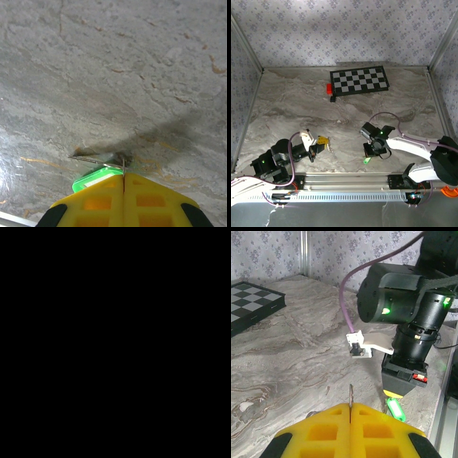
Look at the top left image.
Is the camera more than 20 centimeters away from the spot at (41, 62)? no
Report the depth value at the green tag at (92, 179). 12.0 centimeters
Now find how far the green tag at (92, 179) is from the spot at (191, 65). 8.9 centimeters
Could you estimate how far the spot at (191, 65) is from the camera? 8.3 centimeters
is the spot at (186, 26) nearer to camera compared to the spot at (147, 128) yes
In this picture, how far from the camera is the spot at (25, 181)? 13.6 centimeters
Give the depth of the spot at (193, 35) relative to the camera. 7.8 centimeters
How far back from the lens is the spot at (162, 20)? 7.8 centimeters
